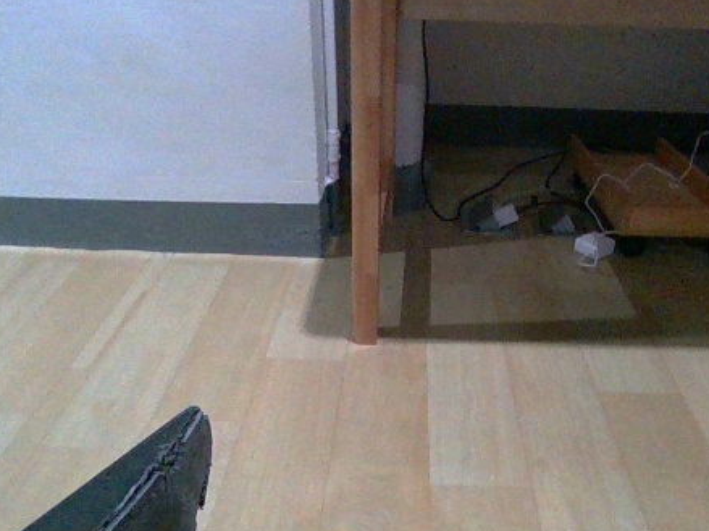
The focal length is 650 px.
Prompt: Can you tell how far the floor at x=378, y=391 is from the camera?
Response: 0.910 meters.

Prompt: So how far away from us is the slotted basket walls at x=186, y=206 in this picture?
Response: No slotted basket walls in view, so I can't say.

